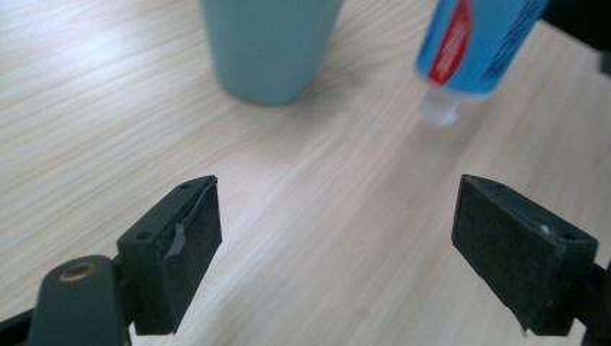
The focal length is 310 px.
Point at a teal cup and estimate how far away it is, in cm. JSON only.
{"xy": [268, 33], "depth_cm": 15.9}
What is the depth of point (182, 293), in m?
0.067
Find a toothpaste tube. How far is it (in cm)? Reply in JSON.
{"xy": [480, 28], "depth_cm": 15.3}
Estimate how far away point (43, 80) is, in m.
0.191
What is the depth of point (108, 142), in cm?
17.8
